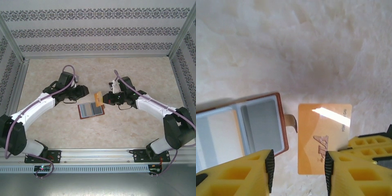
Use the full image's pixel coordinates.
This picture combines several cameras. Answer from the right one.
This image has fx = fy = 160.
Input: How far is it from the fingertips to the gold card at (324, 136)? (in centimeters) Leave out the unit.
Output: 8.0
